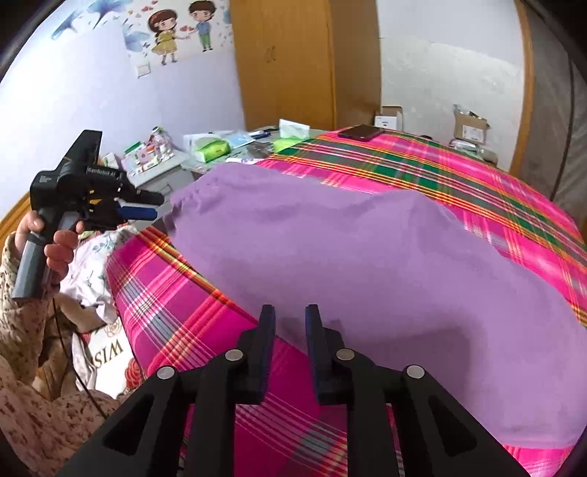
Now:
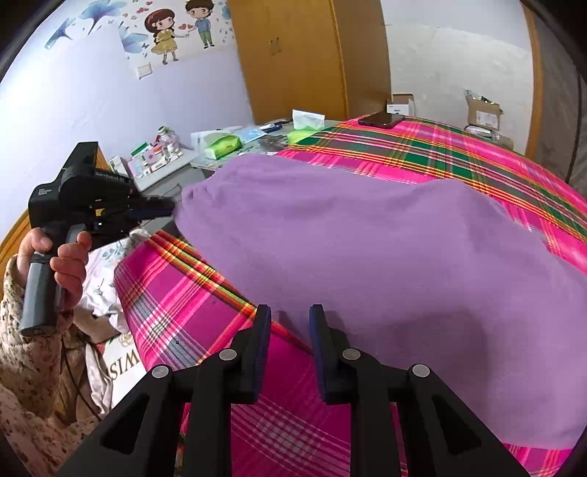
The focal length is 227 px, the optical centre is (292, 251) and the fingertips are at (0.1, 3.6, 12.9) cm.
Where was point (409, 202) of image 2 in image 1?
[365, 210]
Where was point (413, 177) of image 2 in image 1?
[378, 187]
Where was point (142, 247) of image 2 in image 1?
[133, 241]
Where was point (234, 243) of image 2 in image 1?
[212, 244]
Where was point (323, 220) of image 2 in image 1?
[290, 225]
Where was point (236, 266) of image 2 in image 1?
[211, 264]
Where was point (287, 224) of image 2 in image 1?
[258, 228]
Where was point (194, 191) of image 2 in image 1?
[182, 193]
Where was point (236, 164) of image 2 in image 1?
[219, 170]
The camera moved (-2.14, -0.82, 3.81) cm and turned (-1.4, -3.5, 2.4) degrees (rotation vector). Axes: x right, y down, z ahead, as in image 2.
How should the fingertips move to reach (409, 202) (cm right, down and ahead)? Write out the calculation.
In image 1: (365, 210)
Lens distortion: too large to triangulate
Depth ≈ 19.0 cm
Right of the camera ≈ 11.1 cm
Down from the camera ≈ -4.6 cm
Offset = (right, down, depth) - fingertips = (11.1, -4.6, 19.0) - (0.1, 3.6, 12.9) = (11.0, -8.2, 6.1) cm
Between the fingers? no
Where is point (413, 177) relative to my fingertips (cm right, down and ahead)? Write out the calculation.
In image 1: (378, 187)
Lens distortion: too large to triangulate
Depth ≈ 25.6 cm
Right of the camera ≈ 16.0 cm
Down from the camera ≈ -9.8 cm
Offset = (right, down, depth) - fingertips = (16.0, -9.8, 25.6) - (0.1, 3.6, 12.9) = (15.9, -13.4, 12.7) cm
Between the fingers? no
